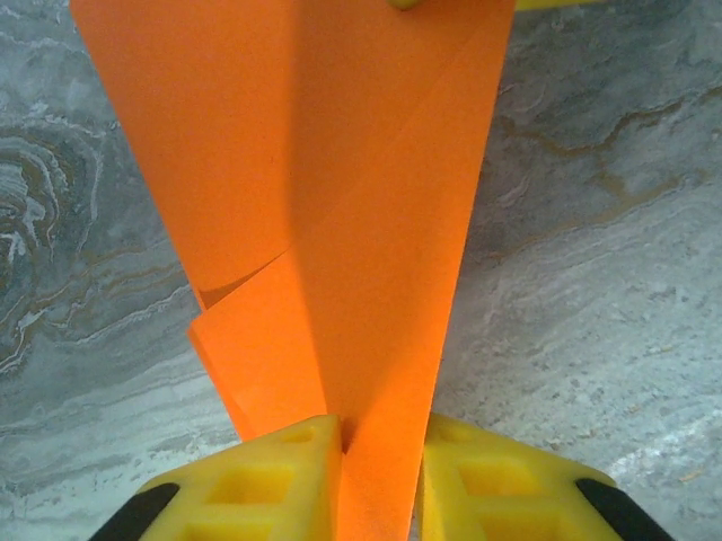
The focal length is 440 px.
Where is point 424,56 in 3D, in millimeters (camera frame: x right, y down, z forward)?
(13, -49, 100)

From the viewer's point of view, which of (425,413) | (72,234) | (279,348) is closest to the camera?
(425,413)

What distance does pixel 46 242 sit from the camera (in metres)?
0.131

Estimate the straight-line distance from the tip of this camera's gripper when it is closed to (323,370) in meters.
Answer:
0.020

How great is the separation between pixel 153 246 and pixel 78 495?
0.075 m

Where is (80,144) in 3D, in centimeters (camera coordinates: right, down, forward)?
(-8.5, -3.8, 13.0)

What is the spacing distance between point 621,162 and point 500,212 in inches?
1.10

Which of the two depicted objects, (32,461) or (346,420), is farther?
(32,461)

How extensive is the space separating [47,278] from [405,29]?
123 millimetres

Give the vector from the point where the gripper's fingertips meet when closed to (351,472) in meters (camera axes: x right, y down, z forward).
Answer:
(-0.005, 0.010, 0.004)

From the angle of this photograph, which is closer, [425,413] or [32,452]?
[425,413]

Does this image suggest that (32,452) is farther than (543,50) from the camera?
Yes

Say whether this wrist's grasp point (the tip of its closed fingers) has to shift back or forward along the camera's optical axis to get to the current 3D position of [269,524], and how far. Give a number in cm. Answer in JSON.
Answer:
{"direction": "back", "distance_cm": 3.6}

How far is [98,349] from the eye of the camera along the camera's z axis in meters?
0.126

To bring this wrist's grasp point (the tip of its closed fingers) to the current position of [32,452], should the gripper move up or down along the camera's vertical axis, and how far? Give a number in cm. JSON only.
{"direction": "down", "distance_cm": 1.9}

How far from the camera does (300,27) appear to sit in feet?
0.360

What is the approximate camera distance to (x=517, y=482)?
0.226 feet

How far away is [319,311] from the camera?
105mm

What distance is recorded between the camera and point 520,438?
10.0 cm

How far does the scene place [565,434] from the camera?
0.321 ft

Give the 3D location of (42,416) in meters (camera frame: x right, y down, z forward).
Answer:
(-0.096, 0.043, 0.129)

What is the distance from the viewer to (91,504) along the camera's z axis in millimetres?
124

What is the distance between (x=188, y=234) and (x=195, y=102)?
36 millimetres

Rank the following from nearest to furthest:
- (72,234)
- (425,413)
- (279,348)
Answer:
(425,413) → (279,348) → (72,234)

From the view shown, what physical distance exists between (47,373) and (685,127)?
0.583ft

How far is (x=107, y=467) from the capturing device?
0.405 feet
